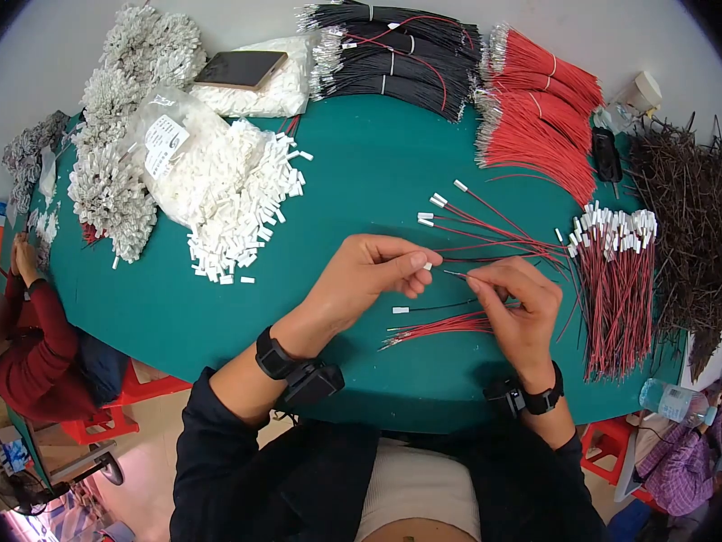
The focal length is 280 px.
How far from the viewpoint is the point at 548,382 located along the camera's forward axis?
0.232 m

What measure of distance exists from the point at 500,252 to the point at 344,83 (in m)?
0.319

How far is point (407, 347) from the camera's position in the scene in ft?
1.080

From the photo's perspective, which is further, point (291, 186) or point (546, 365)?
point (291, 186)

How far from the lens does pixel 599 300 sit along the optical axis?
301 millimetres

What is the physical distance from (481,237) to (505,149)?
0.465 feet

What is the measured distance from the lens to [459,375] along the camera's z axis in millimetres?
324

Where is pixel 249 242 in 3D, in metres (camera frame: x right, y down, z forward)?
(-0.145, -0.038, 0.342)

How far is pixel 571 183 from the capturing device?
33.2 centimetres

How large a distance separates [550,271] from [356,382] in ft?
1.005

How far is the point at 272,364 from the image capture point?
9.96 inches

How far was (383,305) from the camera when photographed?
1.100 feet

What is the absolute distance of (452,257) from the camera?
1.111 feet

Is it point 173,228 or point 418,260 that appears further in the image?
point 173,228

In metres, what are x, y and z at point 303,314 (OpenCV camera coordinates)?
(-0.053, 0.040, 0.249)

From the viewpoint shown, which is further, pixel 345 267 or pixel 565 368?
pixel 565 368

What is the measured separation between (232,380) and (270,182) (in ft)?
0.819

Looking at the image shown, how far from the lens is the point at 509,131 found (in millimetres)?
321

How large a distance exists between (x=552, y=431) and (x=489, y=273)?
0.231 metres

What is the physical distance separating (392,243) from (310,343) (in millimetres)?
123

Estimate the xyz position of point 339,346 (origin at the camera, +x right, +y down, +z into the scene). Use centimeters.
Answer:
(-2.7, 9.4, 33.8)
